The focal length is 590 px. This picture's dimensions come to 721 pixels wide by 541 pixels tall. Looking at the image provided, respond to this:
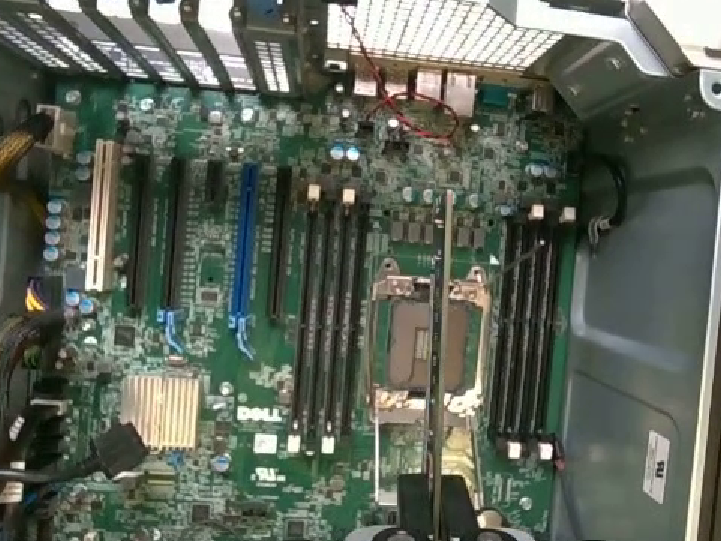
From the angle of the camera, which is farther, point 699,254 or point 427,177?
point 427,177

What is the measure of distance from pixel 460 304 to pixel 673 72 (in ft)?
0.596

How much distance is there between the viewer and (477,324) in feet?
1.218

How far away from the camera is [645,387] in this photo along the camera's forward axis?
0.285m

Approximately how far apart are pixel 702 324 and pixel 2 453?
0.322 m

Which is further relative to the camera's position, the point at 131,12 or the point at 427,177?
the point at 427,177

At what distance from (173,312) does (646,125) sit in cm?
27.7

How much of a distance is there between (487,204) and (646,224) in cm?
9.9

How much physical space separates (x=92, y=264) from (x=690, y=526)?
0.322 meters

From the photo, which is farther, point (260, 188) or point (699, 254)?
point (260, 188)

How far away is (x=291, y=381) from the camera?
36.5 cm

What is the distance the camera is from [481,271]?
36.9cm

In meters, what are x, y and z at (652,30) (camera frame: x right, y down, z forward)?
(0.116, -0.095, 0.228)

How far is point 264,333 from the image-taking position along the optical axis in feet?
1.191

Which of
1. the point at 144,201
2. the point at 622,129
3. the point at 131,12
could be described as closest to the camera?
the point at 131,12

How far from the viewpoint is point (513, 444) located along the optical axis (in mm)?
359

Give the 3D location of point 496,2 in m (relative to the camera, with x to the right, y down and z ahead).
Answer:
(0.051, -0.101, 0.218)

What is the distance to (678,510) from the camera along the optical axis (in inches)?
9.54

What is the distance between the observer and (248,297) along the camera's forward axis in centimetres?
35.5

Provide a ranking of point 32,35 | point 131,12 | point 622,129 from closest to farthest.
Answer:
point 131,12 → point 32,35 → point 622,129

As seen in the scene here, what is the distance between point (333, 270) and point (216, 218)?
3.03 inches

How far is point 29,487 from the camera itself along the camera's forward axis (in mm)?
319

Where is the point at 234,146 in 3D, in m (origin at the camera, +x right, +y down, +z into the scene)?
(-0.075, -0.075, 0.358)
